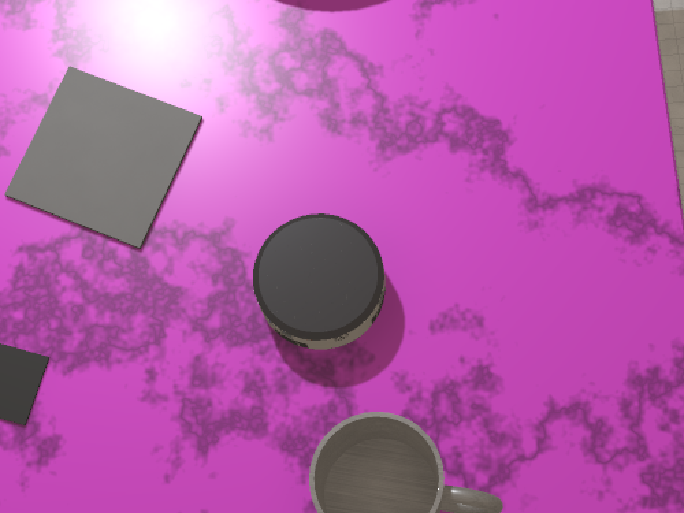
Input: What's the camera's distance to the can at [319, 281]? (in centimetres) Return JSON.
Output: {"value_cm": 86.2}
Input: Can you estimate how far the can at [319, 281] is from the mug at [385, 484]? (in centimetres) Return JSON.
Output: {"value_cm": 13.7}
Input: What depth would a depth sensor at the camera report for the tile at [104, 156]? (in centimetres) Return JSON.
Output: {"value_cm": 93.0}
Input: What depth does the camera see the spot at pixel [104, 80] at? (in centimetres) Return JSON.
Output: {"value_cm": 94.7}
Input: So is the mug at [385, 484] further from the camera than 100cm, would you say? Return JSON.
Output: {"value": false}
